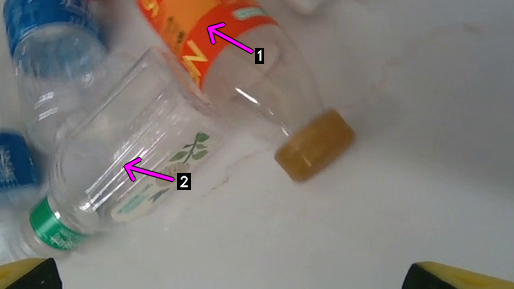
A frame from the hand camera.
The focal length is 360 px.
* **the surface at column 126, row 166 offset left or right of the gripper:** 57 millimetres left
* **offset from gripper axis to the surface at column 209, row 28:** 11 millimetres left, 43 millimetres up
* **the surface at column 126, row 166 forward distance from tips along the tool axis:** 105 millimetres
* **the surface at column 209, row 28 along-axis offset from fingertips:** 125 millimetres
